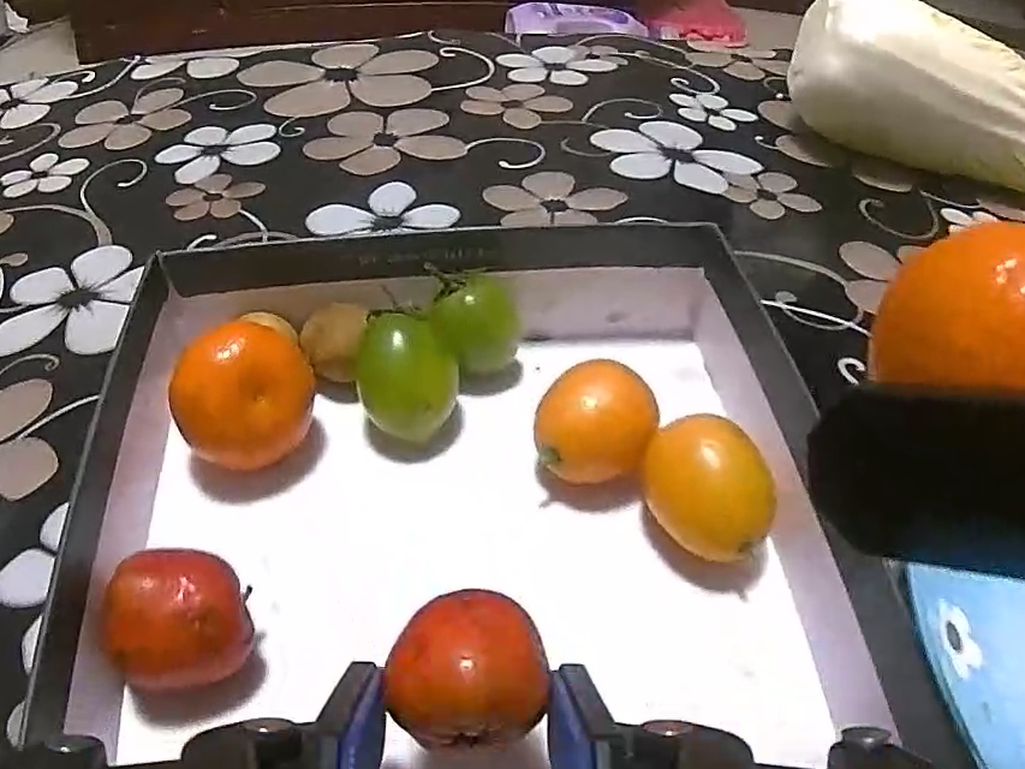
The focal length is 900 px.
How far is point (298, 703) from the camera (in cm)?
19.8
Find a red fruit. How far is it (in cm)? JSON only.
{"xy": [465, 687], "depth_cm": 14.4}
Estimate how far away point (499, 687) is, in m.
0.145
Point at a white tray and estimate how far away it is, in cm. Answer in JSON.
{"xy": [760, 349], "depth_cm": 23.5}
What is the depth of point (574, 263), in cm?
26.6
